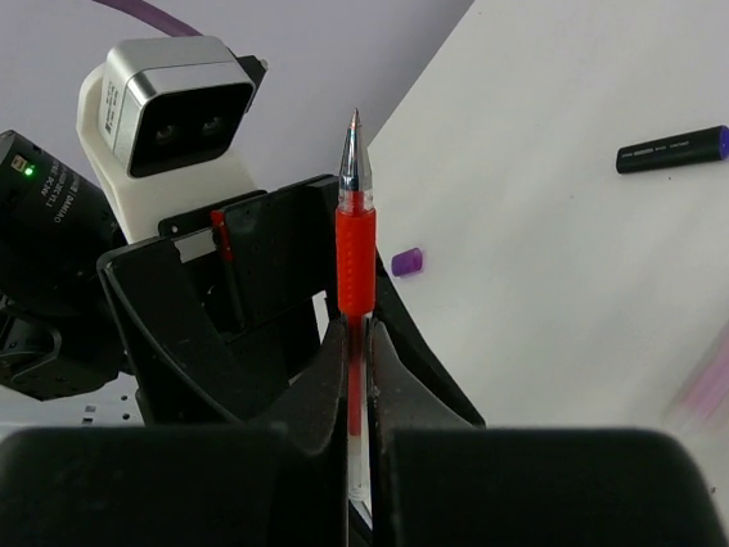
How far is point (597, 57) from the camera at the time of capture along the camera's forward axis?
0.479 metres

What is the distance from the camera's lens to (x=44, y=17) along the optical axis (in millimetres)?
522

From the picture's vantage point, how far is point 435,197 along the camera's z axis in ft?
1.833

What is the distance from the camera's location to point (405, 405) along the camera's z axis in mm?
87

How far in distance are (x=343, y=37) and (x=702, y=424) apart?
0.597 meters

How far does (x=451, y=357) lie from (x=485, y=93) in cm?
31.2

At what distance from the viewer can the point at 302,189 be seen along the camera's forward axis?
0.209 m

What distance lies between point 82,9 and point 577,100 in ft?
1.723

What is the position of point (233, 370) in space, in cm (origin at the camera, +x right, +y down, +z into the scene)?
(-4.1, 3.1, 16.0)

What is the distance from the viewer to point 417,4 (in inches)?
27.25

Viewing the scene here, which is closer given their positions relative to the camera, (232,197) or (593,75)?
(232,197)

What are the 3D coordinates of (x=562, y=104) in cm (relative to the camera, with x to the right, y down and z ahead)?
(19.3, -16.5, 48.5)

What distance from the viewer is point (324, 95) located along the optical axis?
695mm

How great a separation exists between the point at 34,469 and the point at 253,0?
0.675m

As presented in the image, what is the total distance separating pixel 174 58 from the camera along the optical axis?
15.8 cm

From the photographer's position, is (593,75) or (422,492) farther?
(593,75)

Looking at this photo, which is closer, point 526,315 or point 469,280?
point 526,315
